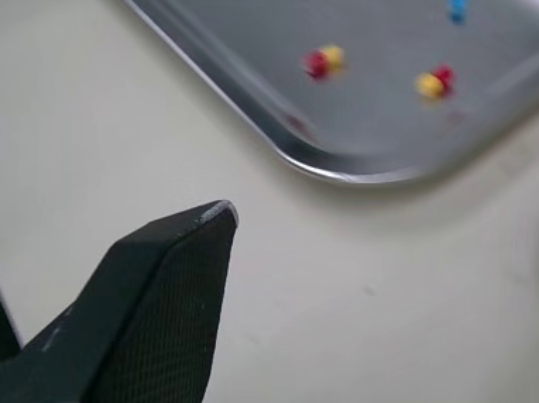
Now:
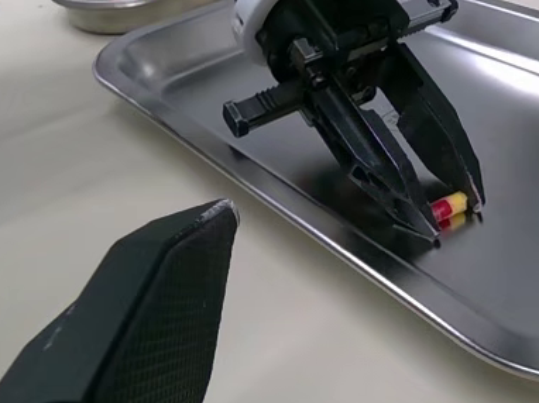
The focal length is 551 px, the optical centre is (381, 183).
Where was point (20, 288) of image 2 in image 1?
[2, 107]
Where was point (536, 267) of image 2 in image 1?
[381, 106]
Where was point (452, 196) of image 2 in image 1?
[328, 49]
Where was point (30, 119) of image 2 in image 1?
out of view
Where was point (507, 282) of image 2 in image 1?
[352, 116]
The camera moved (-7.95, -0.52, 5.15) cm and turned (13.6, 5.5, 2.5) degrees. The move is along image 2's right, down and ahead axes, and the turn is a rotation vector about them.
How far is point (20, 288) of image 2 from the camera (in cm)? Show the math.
Match in image 1: (2, 107)
Lens distortion: small
Corrected for the turn = (2, 107) rotated by (-13.6, -5.5, -2.5) degrees = (-82, 257)
Disparity in x = -82 - 20 = -102 px
Pixels from centre = -82 - 381 = -463 px
Depth = (focal length * move right - pixels from centre * move ahead) / disparity = (551 * (-7.95) - (-463) * 5.15) / (-102) = (-4380.45 - (-2384.45)) / (-102) = -1996 / (-102) = 19.6 cm
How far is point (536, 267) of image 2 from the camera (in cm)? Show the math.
Match in image 1: (381, 106)
Lens distortion: small
Corrected for the turn = (381, 106) rotated by (-13.6, -5.5, -2.5) degrees = (327, 239)
Disparity in x = 327 - 536 = -209 px
Pixels from centre = 327 - 381 = -54 px
Depth = (focal length * move right - pixels from centre * move ahead) / disparity = (551 * (-7.95) - (-54) * 5.15) / (-209) = (-4380.45 - (-278.1)) / (-209) = -4102.35 / (-209) = 19.6 cm
